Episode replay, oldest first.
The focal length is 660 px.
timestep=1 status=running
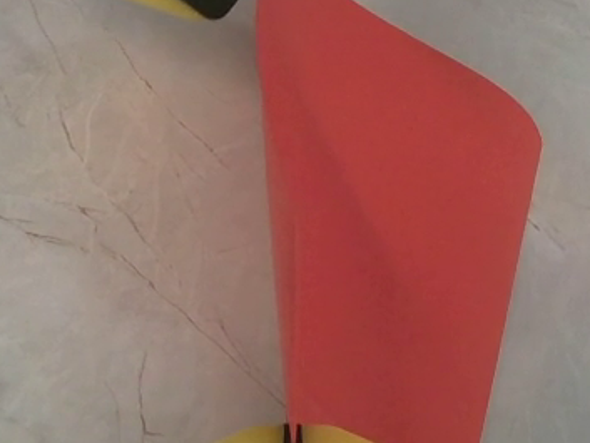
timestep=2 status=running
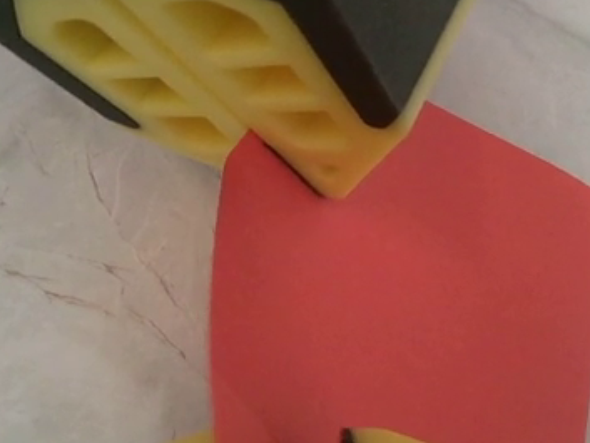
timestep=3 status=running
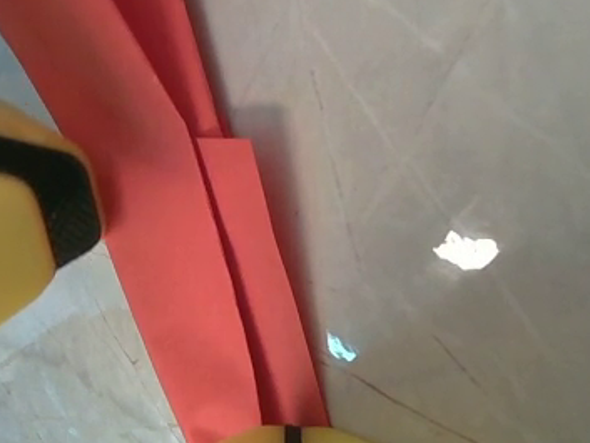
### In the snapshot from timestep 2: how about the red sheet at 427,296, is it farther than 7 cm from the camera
yes

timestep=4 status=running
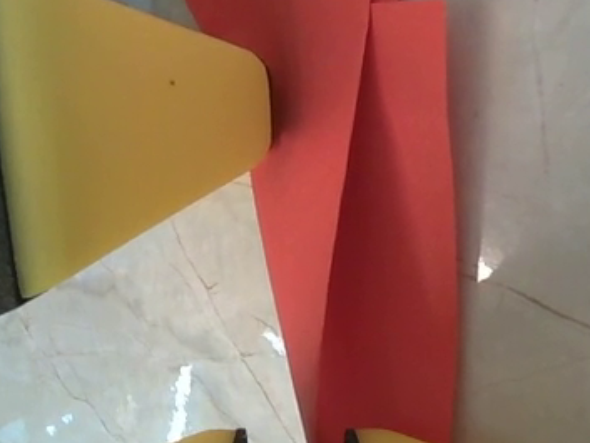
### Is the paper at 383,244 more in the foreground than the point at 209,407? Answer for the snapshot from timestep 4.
yes

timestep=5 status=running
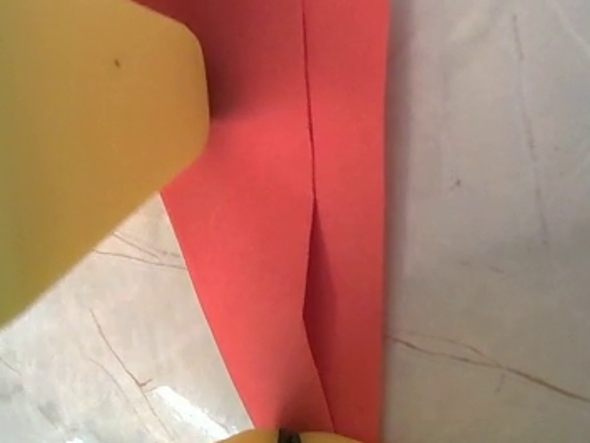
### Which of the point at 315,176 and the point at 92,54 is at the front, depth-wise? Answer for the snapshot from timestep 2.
point at 92,54

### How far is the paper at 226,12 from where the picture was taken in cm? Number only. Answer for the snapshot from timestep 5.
8.1

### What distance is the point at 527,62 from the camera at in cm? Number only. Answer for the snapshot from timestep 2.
18.3

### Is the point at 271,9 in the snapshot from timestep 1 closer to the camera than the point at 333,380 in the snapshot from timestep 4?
no

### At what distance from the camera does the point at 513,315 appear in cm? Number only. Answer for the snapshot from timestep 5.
7.1

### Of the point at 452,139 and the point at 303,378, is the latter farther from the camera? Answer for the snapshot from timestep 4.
yes

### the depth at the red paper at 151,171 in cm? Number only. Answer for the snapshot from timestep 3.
9.3

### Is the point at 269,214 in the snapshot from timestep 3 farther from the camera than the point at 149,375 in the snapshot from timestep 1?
no

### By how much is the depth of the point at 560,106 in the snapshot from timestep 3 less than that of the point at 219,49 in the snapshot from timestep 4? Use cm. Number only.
2.7

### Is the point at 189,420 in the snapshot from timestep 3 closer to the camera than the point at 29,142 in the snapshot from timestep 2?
yes

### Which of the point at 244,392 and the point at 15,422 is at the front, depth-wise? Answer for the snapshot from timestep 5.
point at 244,392

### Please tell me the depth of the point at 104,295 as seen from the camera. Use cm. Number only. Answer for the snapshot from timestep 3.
13.4

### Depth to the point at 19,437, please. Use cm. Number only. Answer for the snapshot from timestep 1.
12.7

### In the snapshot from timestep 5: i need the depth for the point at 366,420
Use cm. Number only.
8.5

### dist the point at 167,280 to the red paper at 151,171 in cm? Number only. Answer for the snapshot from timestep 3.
1.7

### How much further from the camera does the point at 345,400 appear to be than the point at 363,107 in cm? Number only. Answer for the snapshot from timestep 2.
4.3

